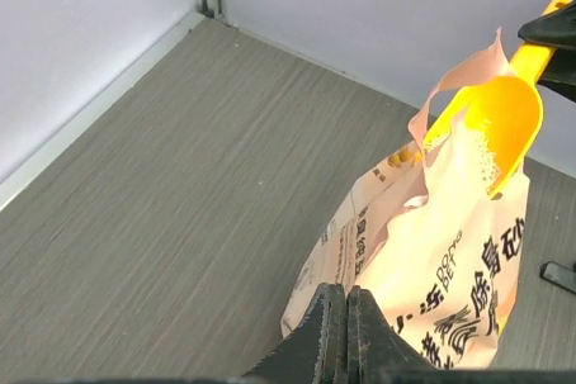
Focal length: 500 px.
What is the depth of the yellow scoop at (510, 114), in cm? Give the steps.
Physical size ≈ 4.9 cm
Opposite edges: (475, 86), (536, 134)
Size in pixels = √((536 − 475)² + (134 − 86)²) = 78 px
Distance = focal length × physical size ÷ size in pixels = 500 × 4.9 ÷ 78 = 31.4 cm
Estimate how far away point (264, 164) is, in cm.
54.3
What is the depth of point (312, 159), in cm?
55.8
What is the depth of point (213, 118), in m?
0.56
